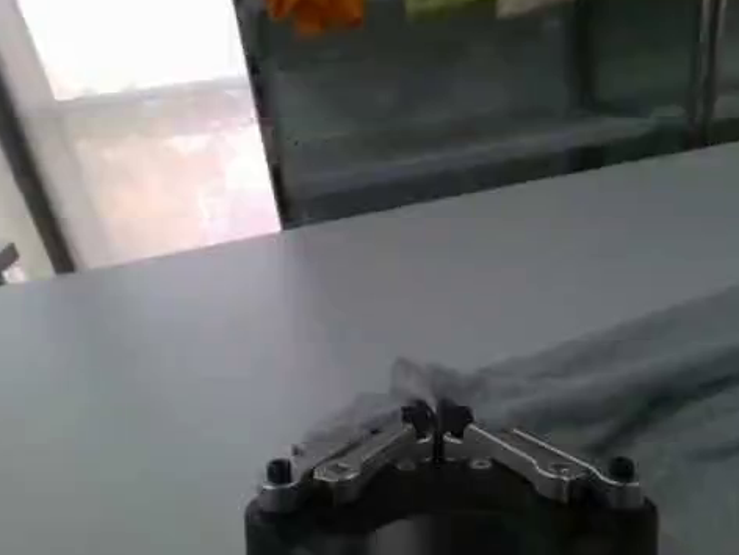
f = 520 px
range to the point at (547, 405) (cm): 22.8
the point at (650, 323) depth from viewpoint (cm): 29.8
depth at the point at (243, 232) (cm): 170.0
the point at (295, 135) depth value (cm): 143.8
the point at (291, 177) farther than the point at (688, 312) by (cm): 84.4
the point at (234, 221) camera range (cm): 168.7
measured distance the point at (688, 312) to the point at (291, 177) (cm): 95.0
